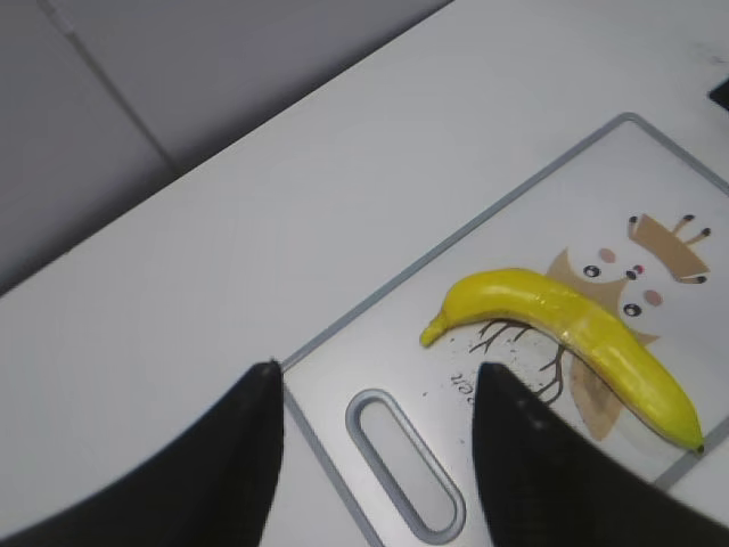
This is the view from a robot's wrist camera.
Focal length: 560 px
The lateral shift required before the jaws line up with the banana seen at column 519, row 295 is 10.3 centimeters to the right.
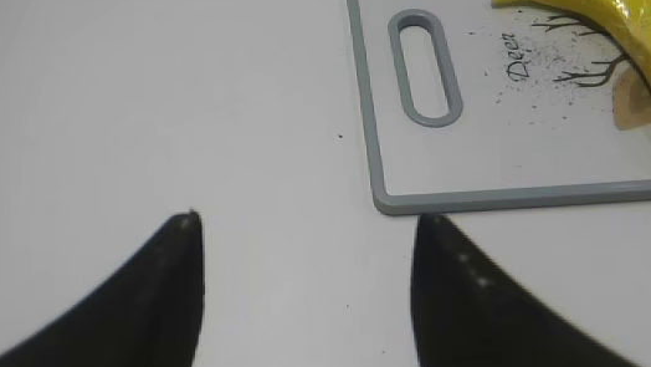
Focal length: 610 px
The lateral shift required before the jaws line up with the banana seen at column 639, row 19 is 22.6 centimeters to the right.
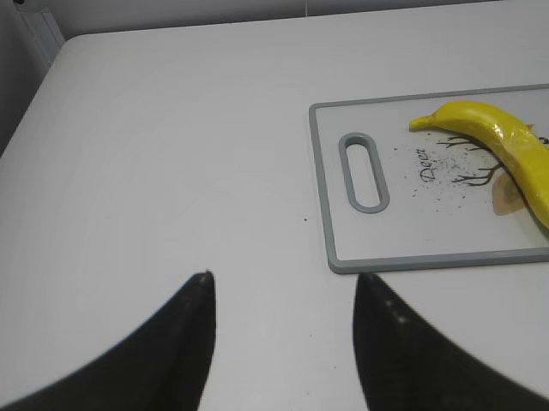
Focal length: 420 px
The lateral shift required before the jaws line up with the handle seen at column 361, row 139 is 8.9 centimeters to the right.
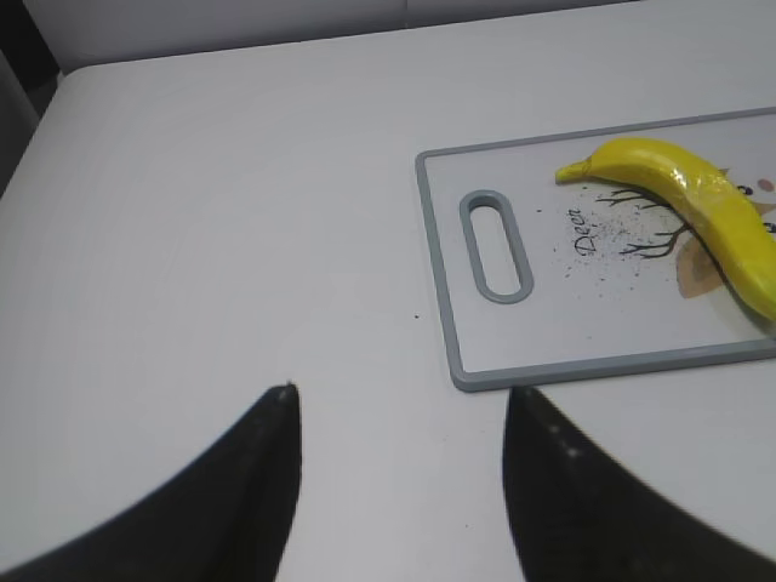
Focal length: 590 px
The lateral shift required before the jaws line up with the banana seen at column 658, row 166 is 19.0 centimeters to the right.
